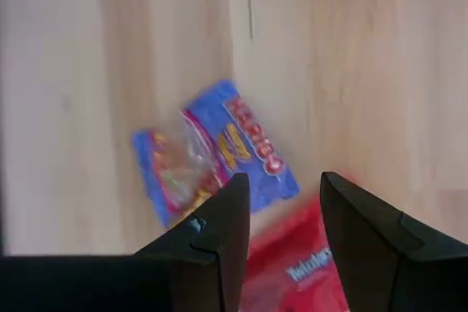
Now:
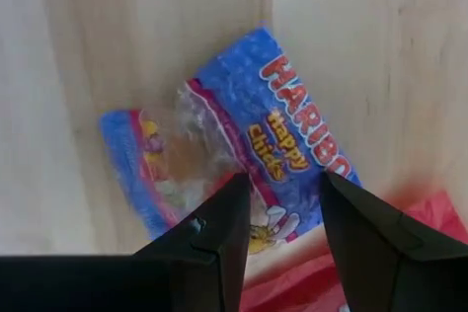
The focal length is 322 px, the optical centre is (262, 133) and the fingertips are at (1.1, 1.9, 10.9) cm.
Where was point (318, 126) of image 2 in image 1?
[260, 135]
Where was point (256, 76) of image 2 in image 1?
[221, 107]
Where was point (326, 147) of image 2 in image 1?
[265, 149]
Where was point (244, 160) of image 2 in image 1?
[214, 155]
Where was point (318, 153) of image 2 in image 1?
[259, 152]
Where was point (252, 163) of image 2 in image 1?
[219, 157]
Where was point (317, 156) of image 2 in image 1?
[258, 154]
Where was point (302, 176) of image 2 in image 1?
[248, 165]
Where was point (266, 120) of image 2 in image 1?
[226, 132]
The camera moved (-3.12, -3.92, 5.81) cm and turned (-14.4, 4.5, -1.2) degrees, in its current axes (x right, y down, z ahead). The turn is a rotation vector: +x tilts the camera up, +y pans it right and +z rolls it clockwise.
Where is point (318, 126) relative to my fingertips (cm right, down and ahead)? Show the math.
Same point in image 1: (260, 135)
Lens distortion: small
Corrected for the turn = (260, 135) rotated by (14.4, -4.5, 1.2) degrees = (235, 52)
Parallax in x = 235 - 318 = -83 px
Pixels from centre = 235 - 262 = -27 px
Depth = (focal length * move right - pixels from centre * move ahead) / parallax = (322 * (-3.12) - (-27) * 5.81) / (-83) = (-1004.64 - (-156.87)) / (-83) = -847.77 / (-83) = 10.2 cm
Right of the camera = (x - centre x) * depth / focal length = (318 - 262) * 10.2 / 322 = 1.8 cm
Down from the camera = (y - centre y) * depth / focal length = (126 - 133) * 10.2 / 322 = -0.2 cm
From the fingertips = (right, down, depth) - fingertips = (1.8, -0.2, 10.2) - (1.1, 1.9, 10.9) = (0.7, -2.1, -0.7) cm
If I closed now, would that point be between the fingertips? no
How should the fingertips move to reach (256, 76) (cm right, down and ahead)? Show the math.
Same point in image 1: (221, 107)
Lens distortion: small
Corrected for the turn = (221, 107) rotated by (14.4, -4.5, 1.2) degrees = (193, 20)
Parallax in x = 193 - 256 = -63 px
Pixels from centre = 193 - 262 = -69 px
Depth = (focal length * move right - pixels from centre * move ahead) / parallax = (322 * (-3.12) - (-69) * 5.81) / (-63) = (-1004.64 - (-400.89)) / (-63) = -603.75 / (-63) = 9.6 cm
Right of the camera = (x - centre x) * depth / focal length = (256 - 262) * 9.6 / 322 = -0.2 cm
Down from the camera = (y - centre y) * depth / focal length = (76 - 133) * 9.6 / 322 = -1.7 cm
From the fingertips = (right, down, depth) - fingertips = (-0.2, -1.7, 9.6) - (1.1, 1.9, 10.9) = (-1.3, -3.6, -1.3) cm
If I closed now, would that point be between the fingertips? no
